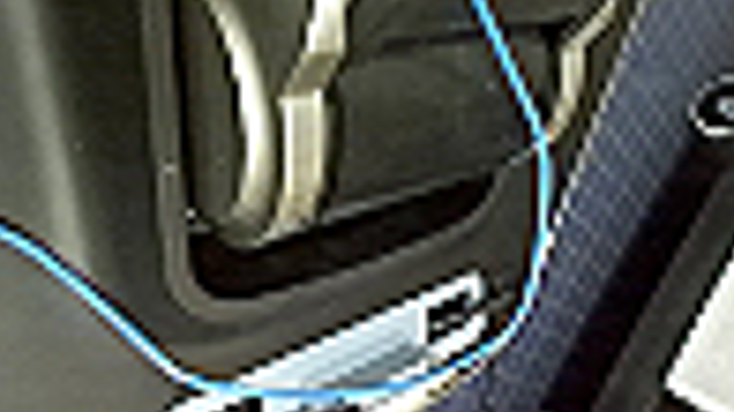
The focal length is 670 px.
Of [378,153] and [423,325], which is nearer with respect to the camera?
[378,153]

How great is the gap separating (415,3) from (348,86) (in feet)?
0.14

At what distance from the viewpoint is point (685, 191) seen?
1.43 metres

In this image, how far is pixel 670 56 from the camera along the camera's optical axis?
47.62 inches

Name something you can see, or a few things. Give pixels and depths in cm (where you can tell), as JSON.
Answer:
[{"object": "black plate", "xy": [662, 310], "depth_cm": 117.0}, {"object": "thin bright blue cable", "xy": [543, 206]}, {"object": "small silver connector block", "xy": [333, 378], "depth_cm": 39.8}]

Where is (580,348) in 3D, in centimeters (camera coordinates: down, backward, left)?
(30.1, -138.0, -45.0)

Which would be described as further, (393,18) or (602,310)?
(602,310)

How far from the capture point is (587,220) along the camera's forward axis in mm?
1239

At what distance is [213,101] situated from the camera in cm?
25.5

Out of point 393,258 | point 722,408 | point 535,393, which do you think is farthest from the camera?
point 535,393

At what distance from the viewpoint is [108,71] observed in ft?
0.88

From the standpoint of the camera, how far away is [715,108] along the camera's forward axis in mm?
1310

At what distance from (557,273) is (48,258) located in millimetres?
1070

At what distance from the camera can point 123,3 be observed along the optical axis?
0.25 meters

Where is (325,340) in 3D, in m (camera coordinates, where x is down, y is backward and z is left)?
(0.076, -0.391, 0.022)

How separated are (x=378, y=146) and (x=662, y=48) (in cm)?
110.6

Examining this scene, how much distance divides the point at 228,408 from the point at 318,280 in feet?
0.27

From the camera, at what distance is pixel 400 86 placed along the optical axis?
0.845ft
